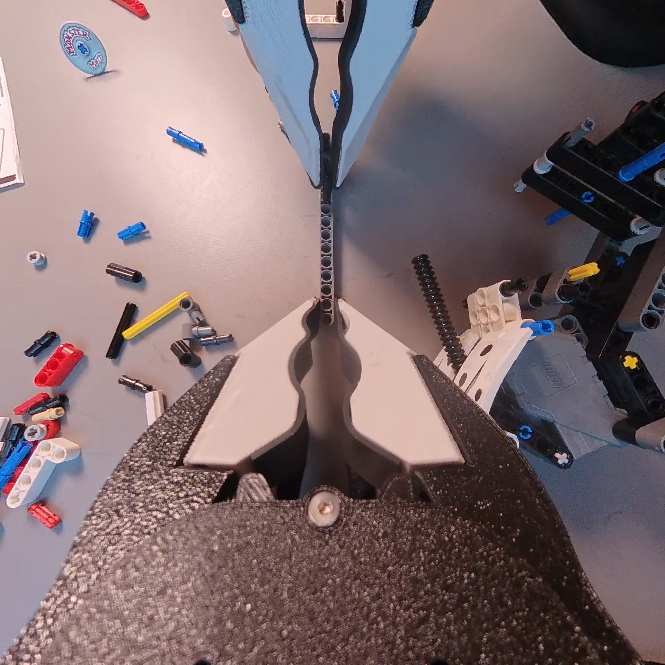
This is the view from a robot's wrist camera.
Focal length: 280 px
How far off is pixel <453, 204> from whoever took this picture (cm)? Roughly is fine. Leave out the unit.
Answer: 17
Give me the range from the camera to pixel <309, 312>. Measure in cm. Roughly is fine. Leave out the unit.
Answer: 12
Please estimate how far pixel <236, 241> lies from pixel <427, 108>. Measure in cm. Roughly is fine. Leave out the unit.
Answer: 15
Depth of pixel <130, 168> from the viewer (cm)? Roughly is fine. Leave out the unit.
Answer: 17
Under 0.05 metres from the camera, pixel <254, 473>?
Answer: No.
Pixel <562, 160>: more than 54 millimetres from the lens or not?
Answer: Yes.
